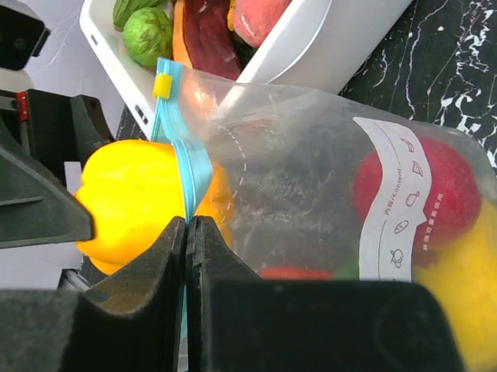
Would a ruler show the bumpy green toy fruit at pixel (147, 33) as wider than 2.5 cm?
Yes.
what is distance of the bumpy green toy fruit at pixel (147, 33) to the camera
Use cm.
48.3 cm.
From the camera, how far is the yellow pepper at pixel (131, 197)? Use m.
0.191 m.
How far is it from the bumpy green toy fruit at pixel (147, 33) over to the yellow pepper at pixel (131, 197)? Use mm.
349 mm.
